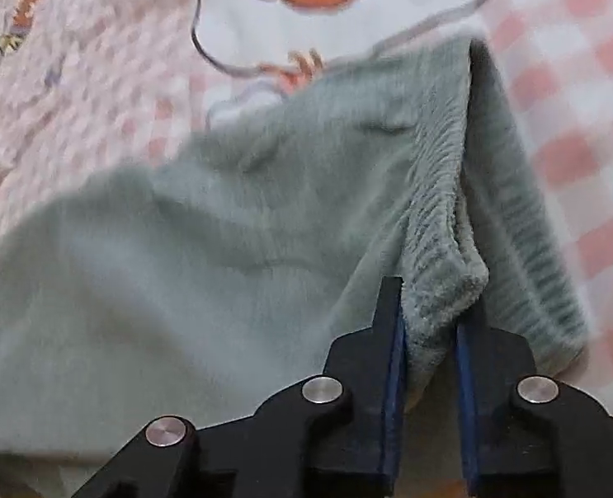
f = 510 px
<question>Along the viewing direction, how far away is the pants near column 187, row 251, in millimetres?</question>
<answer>213 mm</answer>
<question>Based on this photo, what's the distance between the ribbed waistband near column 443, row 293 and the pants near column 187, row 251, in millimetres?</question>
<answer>131 mm</answer>
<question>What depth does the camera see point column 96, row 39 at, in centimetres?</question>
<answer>50.9 cm</answer>
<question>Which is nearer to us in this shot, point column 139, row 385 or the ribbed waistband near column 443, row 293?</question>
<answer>the ribbed waistband near column 443, row 293</answer>
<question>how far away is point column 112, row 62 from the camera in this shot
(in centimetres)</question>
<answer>45.0 cm</answer>
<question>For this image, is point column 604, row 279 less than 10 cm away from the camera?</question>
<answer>nope</answer>
